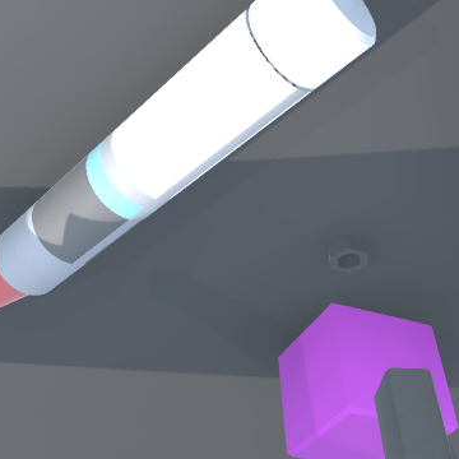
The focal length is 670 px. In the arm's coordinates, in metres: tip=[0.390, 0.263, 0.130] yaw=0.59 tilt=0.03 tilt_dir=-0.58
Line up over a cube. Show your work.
Cube: at (348, 380)
Going straight down, the gripper lands at: (146, 215)
Error right in the picture ~ 0.053 m
Error up in the picture ~ -0.052 m
Picture right, in the arm's axes = (cos(yaw), sin(yaw)) = (cos(0.59), sin(0.59)) = (0.831, 0.556)
Picture up, in the arm's axes = (-sin(yaw), cos(yaw)) = (-0.556, 0.831)
Move = error right * picture right + error up * picture up = 0.053 * (0.831, 0.556) + (-0.052) * (-0.556, 0.831) = (0.073, -0.014) m
Target = tip + move = (0.390, 0.263) + (0.073, -0.014) = (0.463, 0.249) m
Length of the move = sqrt(0.073**2 + (-0.014)**2) = 0.074 m
Lined up before moving (within 0.02 m)? 0.074 >= 0.02, so no
